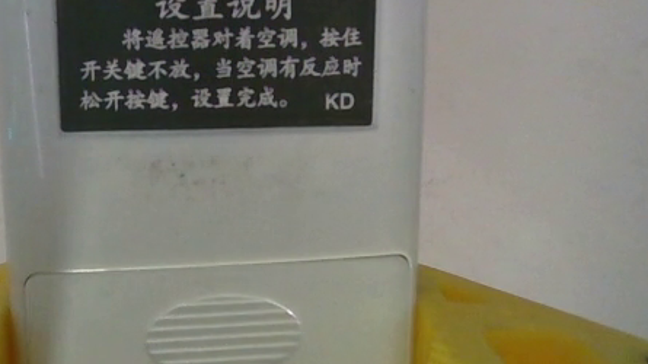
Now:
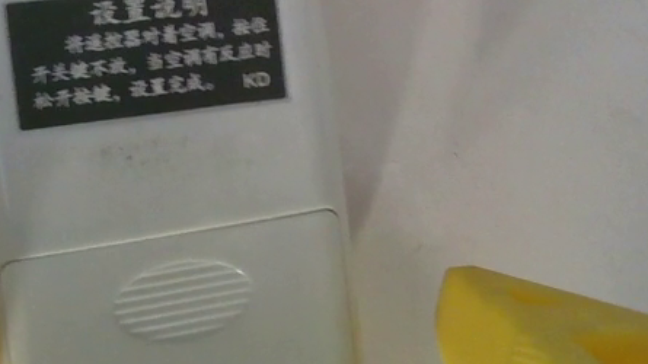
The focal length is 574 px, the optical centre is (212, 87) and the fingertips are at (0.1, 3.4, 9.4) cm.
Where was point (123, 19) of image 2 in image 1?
[191, 15]
